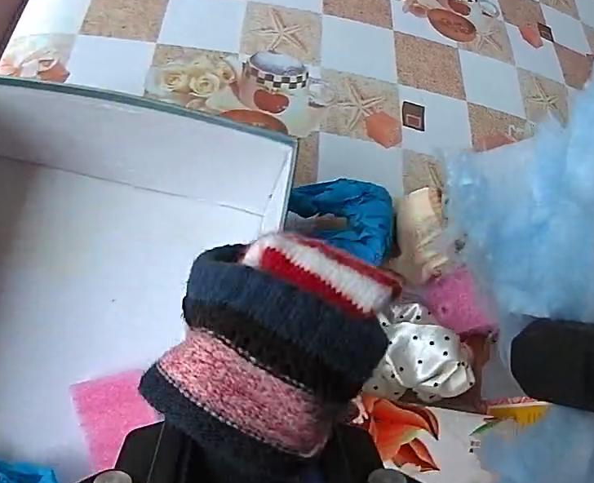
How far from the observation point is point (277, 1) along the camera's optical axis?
40.1 cm

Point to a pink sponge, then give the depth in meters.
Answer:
(117,410), 0.251 meters

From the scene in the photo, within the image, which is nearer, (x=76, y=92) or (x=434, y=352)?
(x=76, y=92)

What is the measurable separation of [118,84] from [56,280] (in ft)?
0.505

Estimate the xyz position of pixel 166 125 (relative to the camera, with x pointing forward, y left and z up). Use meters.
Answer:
(0.247, 0.067, 0.060)

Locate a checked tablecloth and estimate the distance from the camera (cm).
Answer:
(340, 30), 40.4 cm

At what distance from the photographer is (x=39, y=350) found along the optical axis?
0.879ft

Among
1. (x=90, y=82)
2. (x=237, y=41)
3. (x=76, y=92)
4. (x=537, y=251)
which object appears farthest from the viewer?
(x=237, y=41)

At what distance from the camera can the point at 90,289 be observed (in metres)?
0.288

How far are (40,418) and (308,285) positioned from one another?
0.822 feet

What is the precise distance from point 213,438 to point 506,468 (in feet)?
0.279

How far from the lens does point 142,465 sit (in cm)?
7.8

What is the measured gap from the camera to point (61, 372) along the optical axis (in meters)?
0.267

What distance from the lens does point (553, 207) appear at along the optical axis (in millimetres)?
97

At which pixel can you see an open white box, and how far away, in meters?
(31, 227), 0.292 meters

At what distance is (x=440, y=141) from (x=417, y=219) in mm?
120

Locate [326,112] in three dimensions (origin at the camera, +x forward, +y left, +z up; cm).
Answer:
(37.0, -2.3, 9.7)

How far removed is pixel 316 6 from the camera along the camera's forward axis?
408 mm

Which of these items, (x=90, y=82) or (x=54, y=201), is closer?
(x=54, y=201)

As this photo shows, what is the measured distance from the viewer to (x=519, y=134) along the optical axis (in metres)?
0.410
